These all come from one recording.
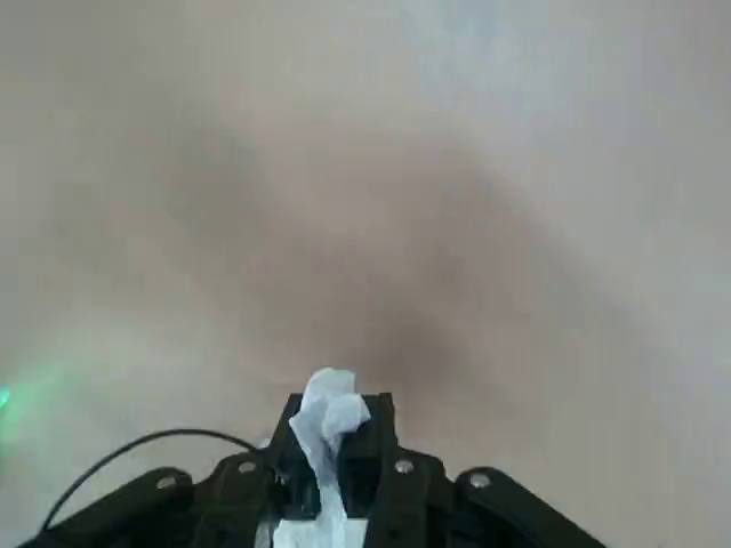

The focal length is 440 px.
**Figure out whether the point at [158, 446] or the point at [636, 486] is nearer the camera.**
The point at [636, 486]

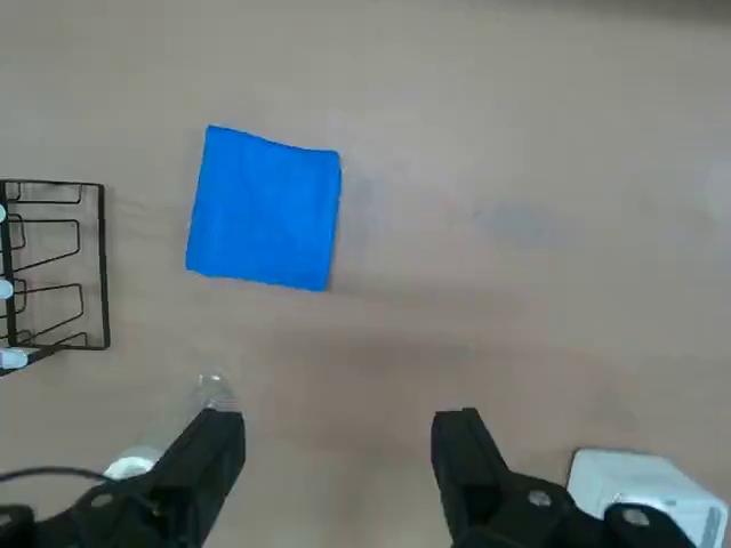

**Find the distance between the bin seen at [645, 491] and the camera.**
About 54.3 centimetres

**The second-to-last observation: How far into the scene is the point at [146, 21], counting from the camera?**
About 32.2 centimetres

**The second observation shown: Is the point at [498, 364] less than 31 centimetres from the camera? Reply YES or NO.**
NO

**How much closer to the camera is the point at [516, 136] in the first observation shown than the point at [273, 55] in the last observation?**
26.4 centimetres

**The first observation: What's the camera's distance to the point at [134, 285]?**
About 40.8 centimetres

